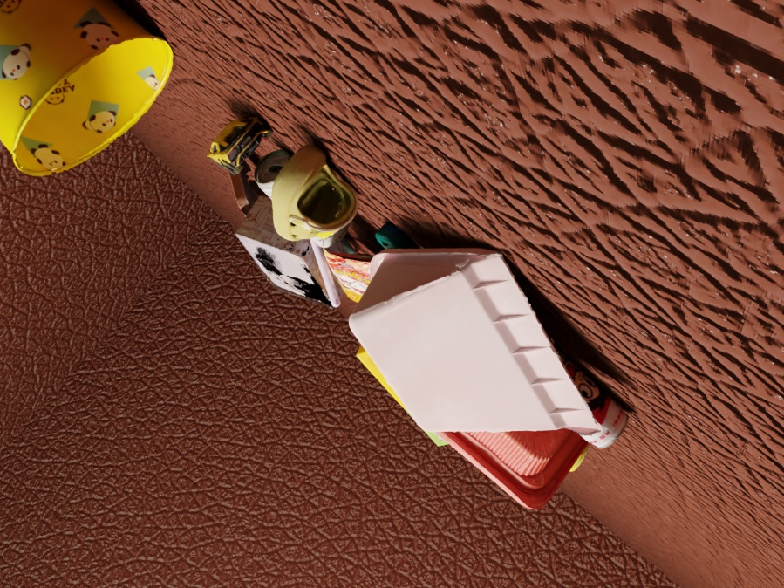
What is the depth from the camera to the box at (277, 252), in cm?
126.3
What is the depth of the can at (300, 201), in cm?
105.0
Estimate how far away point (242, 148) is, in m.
0.98
